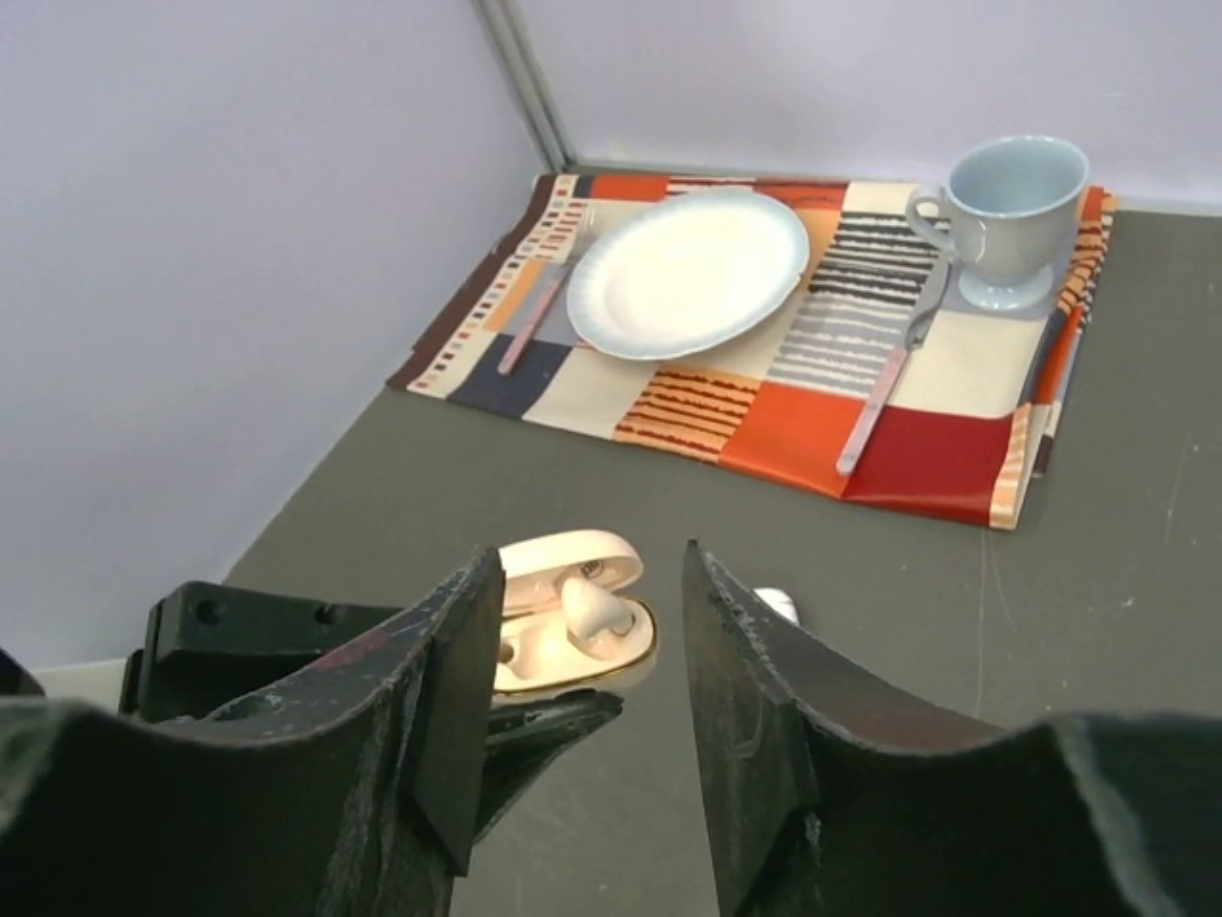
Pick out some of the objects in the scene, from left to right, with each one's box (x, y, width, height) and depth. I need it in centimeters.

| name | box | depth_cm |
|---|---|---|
| colorful patterned placemat | [388, 174, 727, 355] | 49.8 |
| pink handled knife | [498, 264, 77, 112] | 72.7 |
| white earbud | [561, 575, 75, 84] | 20.7 |
| white plate | [567, 187, 243, 174] | 66.1 |
| pink handled knife | [836, 256, 115, 220] | 57.8 |
| light blue mug | [905, 136, 183, 175] | 52.4 |

